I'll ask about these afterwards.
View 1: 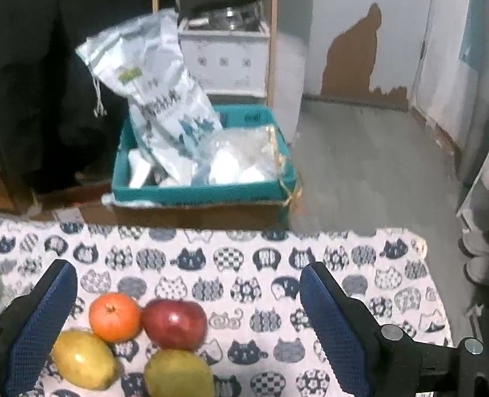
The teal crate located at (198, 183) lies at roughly 62 cm from the camera.
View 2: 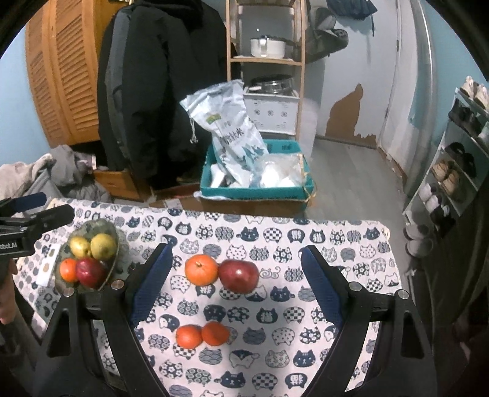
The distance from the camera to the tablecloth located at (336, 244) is 38 cm.
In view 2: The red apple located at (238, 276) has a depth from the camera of 30 cm.
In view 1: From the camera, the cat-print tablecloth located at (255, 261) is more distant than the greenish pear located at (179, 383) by 17 cm.
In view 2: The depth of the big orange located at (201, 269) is 32 cm.
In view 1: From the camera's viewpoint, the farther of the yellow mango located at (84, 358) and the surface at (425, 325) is the surface at (425, 325).
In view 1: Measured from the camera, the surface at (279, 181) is 60 cm away.
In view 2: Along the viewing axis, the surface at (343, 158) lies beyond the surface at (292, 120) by 64 cm.
